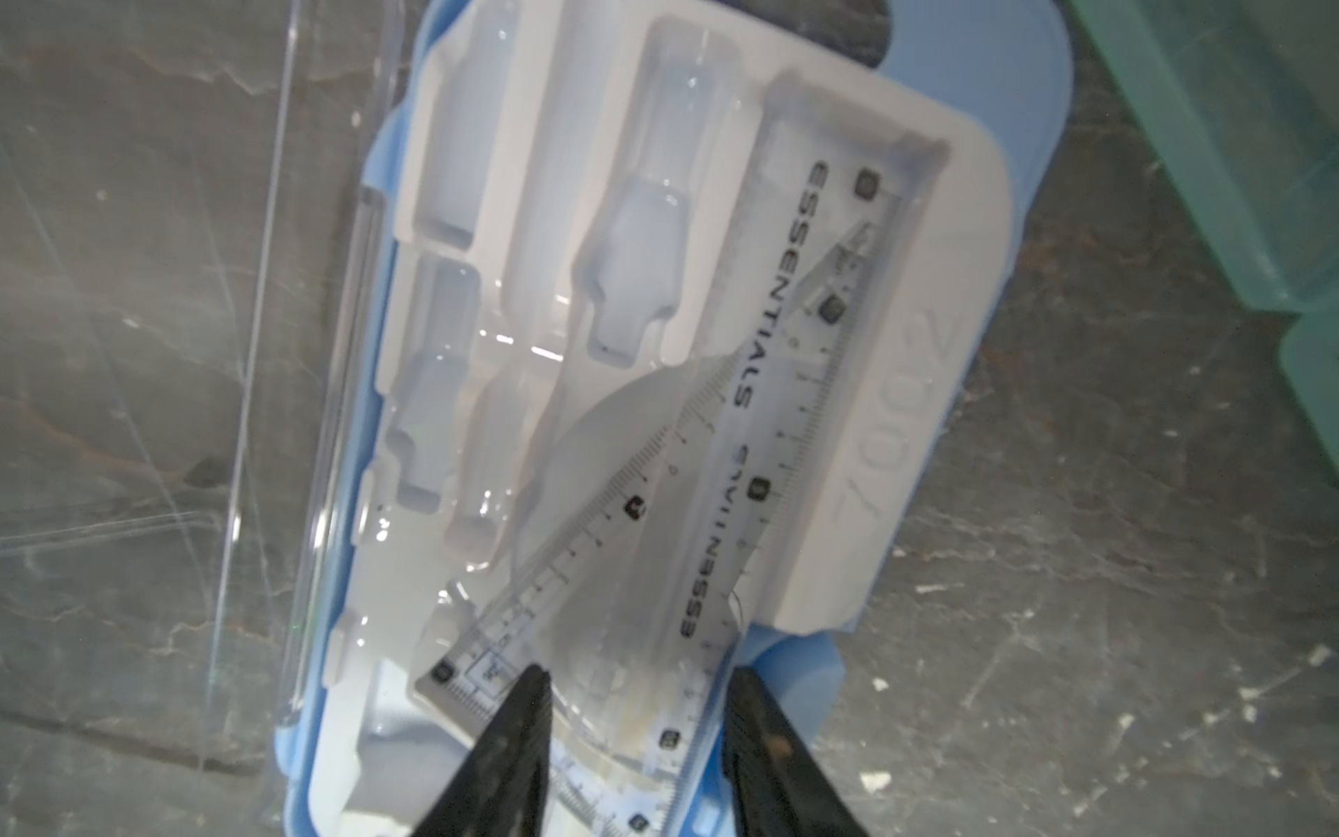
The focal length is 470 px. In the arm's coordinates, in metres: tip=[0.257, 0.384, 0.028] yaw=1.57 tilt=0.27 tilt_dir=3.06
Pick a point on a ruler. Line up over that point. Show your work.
Ruler: at (634, 757)
Where the gripper would land: (647, 677)
Offset right in the picture ≈ -0.002 m
Offset up in the picture ≈ -0.019 m
Picture right, in the arm's axes = (cos(yaw), sin(yaw)) = (cos(1.57), sin(1.57)) = (0.001, 1.000)
Picture up, in the arm's axes = (-sin(yaw), cos(yaw)) = (-1.000, 0.001)
Move = offset right × picture right + offset up × picture up = -0.002 × (0.001, 1.000) + (-0.019) × (-1.000, 0.001) = (0.019, -0.002) m
New position = tip + move = (0.257, 0.384) + (0.019, -0.002) = (0.276, 0.382) m
Distance to move = √(0.019² + (-0.002)²) = 0.019 m
Lined up before the move (within 0.02 m)? 0.019 < 0.02, so yes
